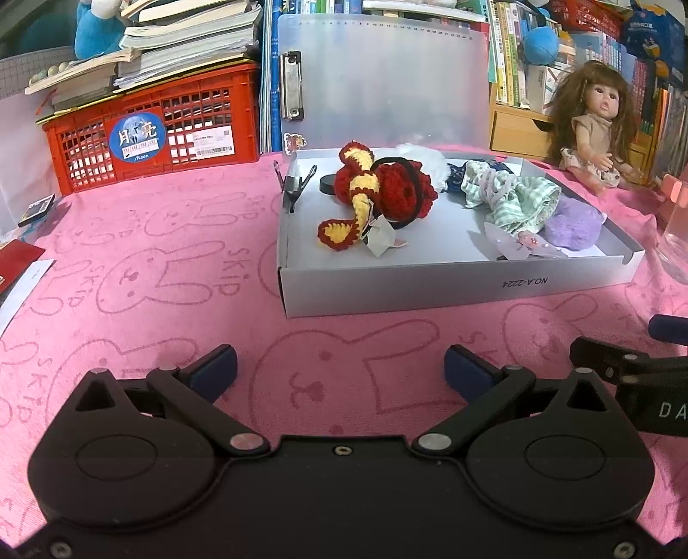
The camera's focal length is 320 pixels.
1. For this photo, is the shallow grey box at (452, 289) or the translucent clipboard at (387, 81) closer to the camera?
Going with the shallow grey box.
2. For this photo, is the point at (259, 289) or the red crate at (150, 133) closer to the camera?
Going with the point at (259, 289).
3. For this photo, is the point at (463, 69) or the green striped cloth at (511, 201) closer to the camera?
Going with the green striped cloth at (511, 201).
